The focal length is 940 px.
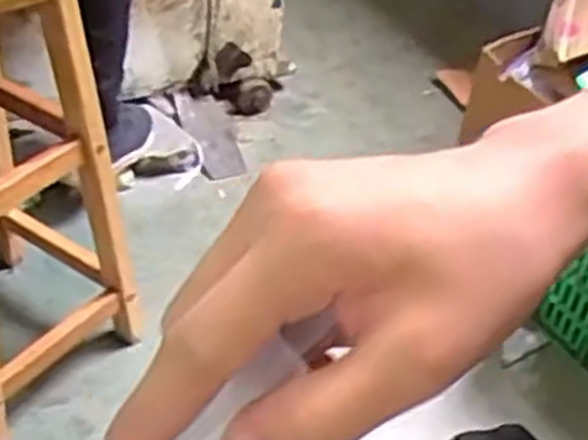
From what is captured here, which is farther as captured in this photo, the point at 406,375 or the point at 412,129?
the point at 412,129

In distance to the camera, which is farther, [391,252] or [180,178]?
[180,178]

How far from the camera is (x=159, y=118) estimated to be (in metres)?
1.72

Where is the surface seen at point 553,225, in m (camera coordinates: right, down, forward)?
(0.076, 0.002, 0.284)

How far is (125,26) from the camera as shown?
1.57 metres

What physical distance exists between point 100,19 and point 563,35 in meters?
0.76

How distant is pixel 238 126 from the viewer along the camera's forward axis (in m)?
1.81

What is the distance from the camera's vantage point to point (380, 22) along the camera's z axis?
2.25m

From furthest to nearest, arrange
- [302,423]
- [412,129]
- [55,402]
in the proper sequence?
[412,129], [55,402], [302,423]

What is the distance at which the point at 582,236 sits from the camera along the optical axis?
28.9 cm

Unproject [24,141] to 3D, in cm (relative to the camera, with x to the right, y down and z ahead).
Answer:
(-47.4, -13.9, 161.6)

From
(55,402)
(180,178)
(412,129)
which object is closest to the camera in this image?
(55,402)

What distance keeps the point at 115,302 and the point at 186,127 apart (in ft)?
1.75

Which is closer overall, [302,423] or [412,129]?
[302,423]

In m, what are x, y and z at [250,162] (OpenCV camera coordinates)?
(-0.082, -0.108, 1.762)

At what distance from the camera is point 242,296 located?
0.817 feet

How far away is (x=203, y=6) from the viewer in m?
1.70

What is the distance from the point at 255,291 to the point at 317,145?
1.63 meters

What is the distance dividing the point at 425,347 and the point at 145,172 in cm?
142.6

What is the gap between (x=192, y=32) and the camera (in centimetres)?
172.1

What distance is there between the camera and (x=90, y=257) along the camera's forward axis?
1.26m

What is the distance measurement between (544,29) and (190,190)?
66.3 cm

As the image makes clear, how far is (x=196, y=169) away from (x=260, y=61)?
31.8cm
